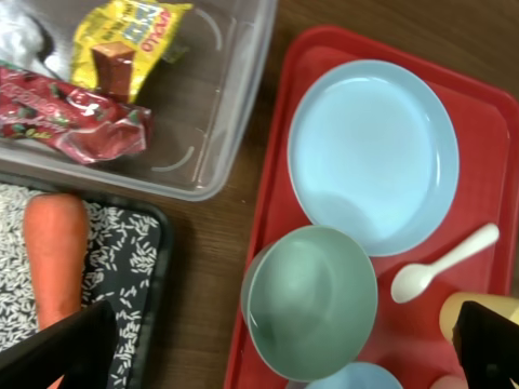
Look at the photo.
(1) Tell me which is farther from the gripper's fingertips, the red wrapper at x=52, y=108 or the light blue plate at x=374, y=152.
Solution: the light blue plate
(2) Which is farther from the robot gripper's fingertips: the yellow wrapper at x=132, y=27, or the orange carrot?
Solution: the yellow wrapper
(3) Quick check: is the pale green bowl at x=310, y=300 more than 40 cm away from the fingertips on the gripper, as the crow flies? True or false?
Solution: false
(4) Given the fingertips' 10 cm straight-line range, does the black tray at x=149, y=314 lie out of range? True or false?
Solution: true
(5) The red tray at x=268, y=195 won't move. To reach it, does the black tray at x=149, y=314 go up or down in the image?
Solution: up
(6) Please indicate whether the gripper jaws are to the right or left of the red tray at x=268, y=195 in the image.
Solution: right
